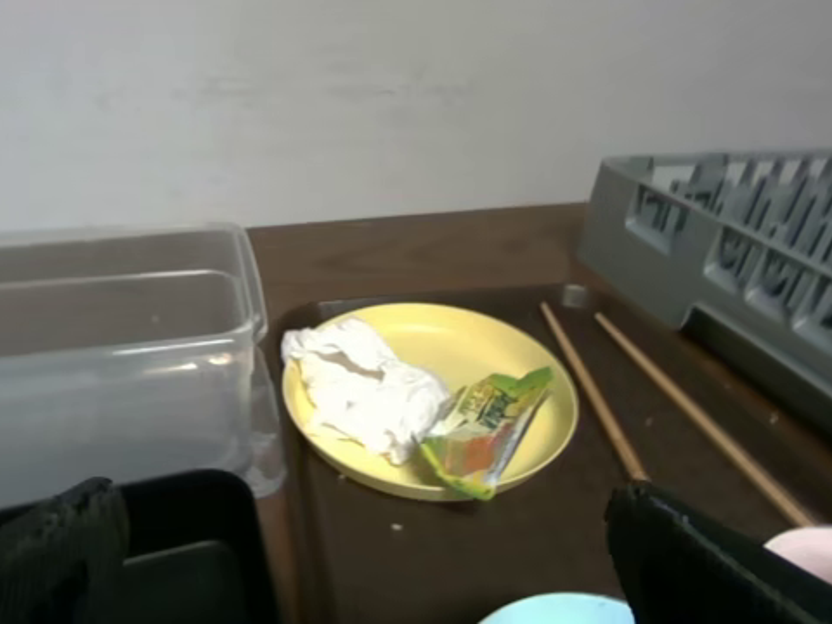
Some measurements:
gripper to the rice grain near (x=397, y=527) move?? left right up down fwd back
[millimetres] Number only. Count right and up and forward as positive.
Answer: 16, -154, 140
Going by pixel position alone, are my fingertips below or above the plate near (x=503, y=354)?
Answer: below
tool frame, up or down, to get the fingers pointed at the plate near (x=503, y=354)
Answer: down
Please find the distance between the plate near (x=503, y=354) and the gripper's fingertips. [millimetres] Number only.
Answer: 325
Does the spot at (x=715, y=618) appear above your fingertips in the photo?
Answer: no
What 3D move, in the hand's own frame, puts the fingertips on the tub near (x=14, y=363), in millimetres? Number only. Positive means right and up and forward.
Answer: -225, -114, 236
